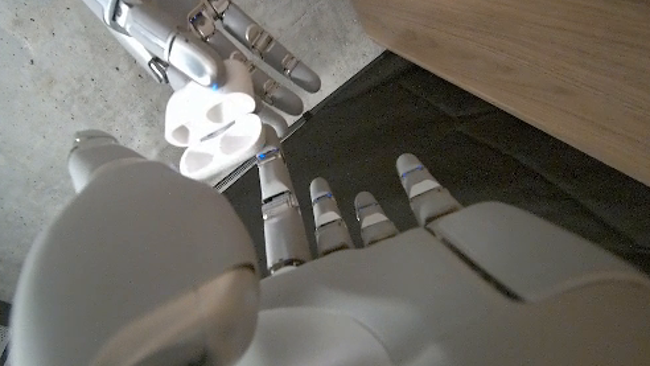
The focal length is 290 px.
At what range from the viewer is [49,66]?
2.071ft

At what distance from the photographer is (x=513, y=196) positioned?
44.8 cm

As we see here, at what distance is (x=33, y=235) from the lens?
2.744 feet

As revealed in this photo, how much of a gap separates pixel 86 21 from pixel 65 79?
15.2 centimetres

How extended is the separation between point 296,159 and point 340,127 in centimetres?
13.8

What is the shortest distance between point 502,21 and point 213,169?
0.402 m

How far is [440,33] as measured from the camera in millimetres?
528

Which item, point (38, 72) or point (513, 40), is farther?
point (38, 72)

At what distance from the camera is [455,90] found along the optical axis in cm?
61.2

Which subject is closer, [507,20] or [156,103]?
[507,20]

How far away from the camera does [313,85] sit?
0.236 meters

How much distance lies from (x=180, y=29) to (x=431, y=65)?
1.924 ft

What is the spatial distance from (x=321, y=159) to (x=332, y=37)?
0.346 metres

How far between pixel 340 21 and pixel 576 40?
0.611 meters

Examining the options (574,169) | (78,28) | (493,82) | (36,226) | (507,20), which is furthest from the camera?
(36,226)

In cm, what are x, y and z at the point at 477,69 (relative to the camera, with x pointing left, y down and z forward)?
(-23.5, -16.5, 50.7)

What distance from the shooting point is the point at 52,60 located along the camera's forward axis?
24.67 inches

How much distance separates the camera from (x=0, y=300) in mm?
911

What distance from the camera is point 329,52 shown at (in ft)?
2.837

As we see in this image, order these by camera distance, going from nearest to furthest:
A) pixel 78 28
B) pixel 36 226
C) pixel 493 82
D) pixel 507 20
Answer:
pixel 507 20 → pixel 493 82 → pixel 78 28 → pixel 36 226

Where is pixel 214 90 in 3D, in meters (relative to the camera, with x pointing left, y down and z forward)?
(0.059, -0.045, 0.147)

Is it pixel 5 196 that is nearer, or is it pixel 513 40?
pixel 513 40

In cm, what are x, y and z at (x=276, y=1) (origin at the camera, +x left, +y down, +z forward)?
(12.9, -42.9, 74.5)
